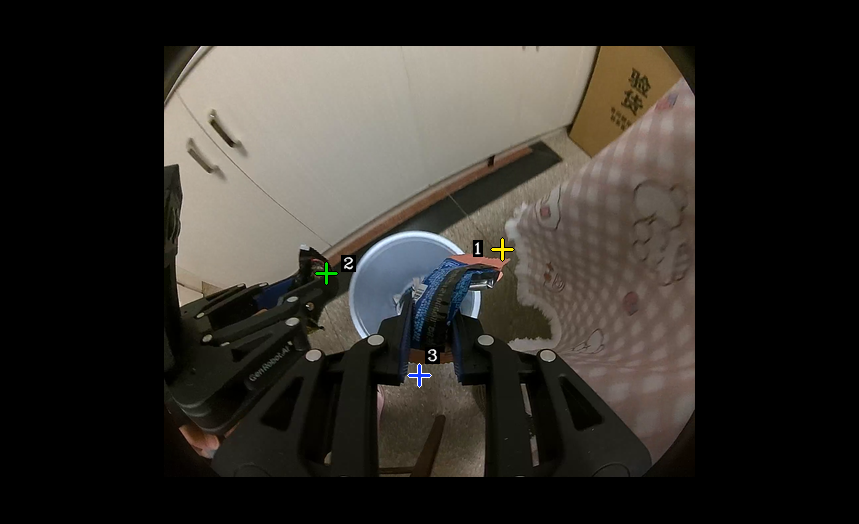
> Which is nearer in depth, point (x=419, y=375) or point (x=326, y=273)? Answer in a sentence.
Point (x=326, y=273) is closer to the camera.
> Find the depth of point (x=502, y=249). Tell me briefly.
Approximately 64 cm.
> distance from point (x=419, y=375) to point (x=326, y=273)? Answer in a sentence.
It comes to 52 cm.
